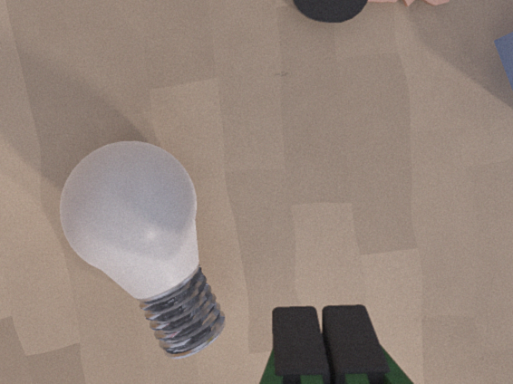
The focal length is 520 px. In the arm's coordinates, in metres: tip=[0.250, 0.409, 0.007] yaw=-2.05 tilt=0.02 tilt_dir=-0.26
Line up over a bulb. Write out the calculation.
Bulb: pixel (144, 239)
Where the gripper would land: (302, 249)
Offset right in the picture ≈ -0.035 m
Offset up in the picture ≈ 0.015 m
Picture right, in the arm's axes = (cos(yaw), sin(yaw)) = (cos(-2.05), sin(-2.05)) = (-0.461, -0.887)
Picture up, in the arm's axes = (-sin(yaw), cos(yaw)) = (0.887, -0.461)
Move = offset right × picture right + offset up × picture up = -0.035 × (-0.461, -0.887) + 0.015 × (0.887, -0.461) = (0.029, 0.024) m
New position = tip + move = (0.250, 0.409) + (0.029, 0.024) = (0.279, 0.433) m
Length of the move = √(0.029² + 0.024²) = 0.038 m
Lined up already (within 0.02 m)? 0.038 ≥ 0.02, so no
